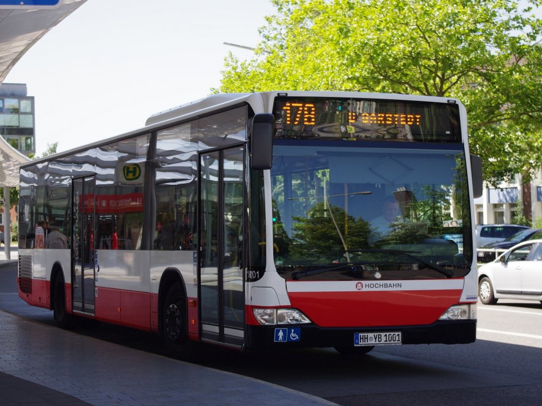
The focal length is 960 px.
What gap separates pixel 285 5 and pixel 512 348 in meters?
38.1

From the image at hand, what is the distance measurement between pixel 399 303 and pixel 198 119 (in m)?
3.33

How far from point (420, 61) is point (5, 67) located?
1278 centimetres

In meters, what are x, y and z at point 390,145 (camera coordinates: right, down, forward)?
(1.28, -0.61, 10.26)

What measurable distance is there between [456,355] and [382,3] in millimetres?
20809

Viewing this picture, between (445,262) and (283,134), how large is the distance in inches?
87.2

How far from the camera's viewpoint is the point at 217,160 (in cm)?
1087

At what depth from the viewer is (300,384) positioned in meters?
9.89

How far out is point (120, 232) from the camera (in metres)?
13.9

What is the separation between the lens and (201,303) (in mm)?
11091

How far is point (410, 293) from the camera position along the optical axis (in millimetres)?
10124

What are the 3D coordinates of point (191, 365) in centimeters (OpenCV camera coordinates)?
(-88, 179, 1060)

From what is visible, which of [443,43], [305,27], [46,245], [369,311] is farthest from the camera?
[305,27]

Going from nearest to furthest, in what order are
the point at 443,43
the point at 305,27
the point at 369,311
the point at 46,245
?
the point at 369,311, the point at 46,245, the point at 443,43, the point at 305,27

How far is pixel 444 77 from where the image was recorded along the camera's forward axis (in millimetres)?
31083

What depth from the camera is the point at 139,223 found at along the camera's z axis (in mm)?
13140

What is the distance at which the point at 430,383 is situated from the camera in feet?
32.3

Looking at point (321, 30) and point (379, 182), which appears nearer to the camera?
point (379, 182)

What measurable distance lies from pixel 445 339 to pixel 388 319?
70 cm

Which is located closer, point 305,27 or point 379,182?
point 379,182

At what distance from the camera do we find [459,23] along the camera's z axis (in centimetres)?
3046

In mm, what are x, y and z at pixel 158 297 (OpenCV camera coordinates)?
(-1441, 1206, 12301)

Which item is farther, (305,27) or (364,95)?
(305,27)
